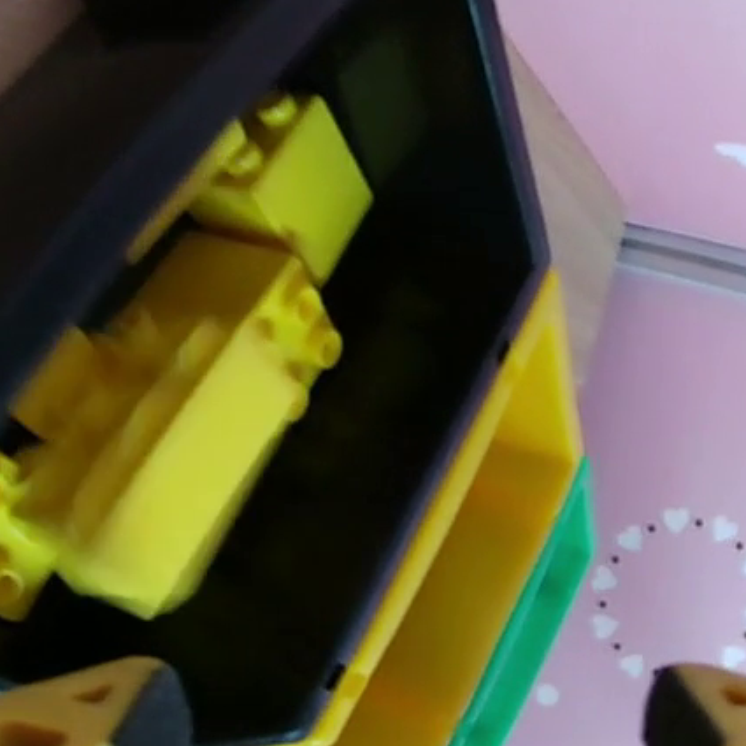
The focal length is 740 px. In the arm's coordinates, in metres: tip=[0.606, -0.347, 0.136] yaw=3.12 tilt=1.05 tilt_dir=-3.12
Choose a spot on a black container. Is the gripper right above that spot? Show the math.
Black container: at (478, 41)
Where the gripper would land: (62, 510)
Gap right in the picture ≈ 0.082 m
Gap up in the picture ≈ 0.078 m
Picture right, in the arm's axes = (cos(yaw), sin(yaw)) = (cos(3.12), sin(3.12)) = (-1.000, 0.022)
Picture up, in the arm's axes = (-sin(yaw), cos(yaw)) = (-0.022, -1.000)
Move = gap right × picture right + gap up × picture up = 0.082 × (-1.000, 0.022) + 0.078 × (-0.022, -1.000) = (-0.084, -0.076) m
Goal = tip + move = (0.606, -0.347) + (-0.084, -0.076) = (0.522, -0.423) m
Length of the move = √((-0.084)² + (-0.076)²) = 0.113 m
Lined up (within 0.02 m)? 0.113 ≥ 0.02, so no
